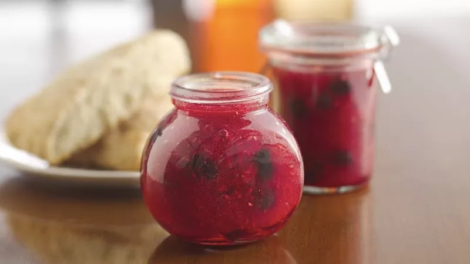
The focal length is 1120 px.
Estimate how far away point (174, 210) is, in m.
0.519
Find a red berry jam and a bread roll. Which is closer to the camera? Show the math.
Red berry jam: at (222, 162), depth ≈ 51.0 cm
Bread roll: at (96, 97), depth ≈ 61.9 cm
Compare the depths: 51.0 < 61.9
Answer: red berry jam
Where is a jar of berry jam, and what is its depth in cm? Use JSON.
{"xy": [329, 95], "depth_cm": 58.4}
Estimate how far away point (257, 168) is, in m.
0.512
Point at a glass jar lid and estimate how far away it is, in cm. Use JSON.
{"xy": [326, 38], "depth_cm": 61.7}
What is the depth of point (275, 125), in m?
0.530
